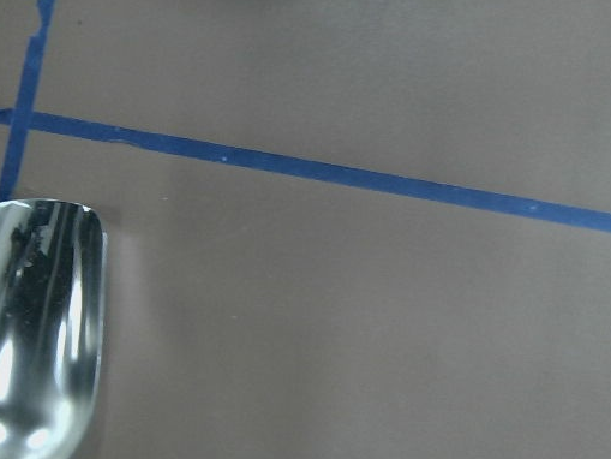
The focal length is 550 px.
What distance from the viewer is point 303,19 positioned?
1.012ft

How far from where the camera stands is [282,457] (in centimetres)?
30.1

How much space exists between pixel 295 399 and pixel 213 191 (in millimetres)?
122

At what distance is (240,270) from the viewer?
30.5 centimetres

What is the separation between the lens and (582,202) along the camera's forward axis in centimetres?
30.3

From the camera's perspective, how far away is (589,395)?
0.983 ft

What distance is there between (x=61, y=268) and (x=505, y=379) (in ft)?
0.81

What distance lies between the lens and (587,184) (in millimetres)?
303

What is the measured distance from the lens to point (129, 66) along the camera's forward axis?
0.31 m

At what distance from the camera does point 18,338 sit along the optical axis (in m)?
0.29

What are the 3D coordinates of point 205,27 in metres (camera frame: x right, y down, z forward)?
(-0.055, -0.112, 0.309)

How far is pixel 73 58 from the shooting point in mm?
310

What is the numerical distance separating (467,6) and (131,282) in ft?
0.79

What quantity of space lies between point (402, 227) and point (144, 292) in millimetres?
146

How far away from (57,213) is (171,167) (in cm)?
6.4

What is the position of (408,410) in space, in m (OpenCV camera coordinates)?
(0.056, 0.099, 0.301)

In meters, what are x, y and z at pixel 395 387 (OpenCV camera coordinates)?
(0.049, 0.086, 0.301)

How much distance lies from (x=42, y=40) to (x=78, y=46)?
2.0 centimetres

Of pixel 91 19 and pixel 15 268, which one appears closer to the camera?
pixel 15 268
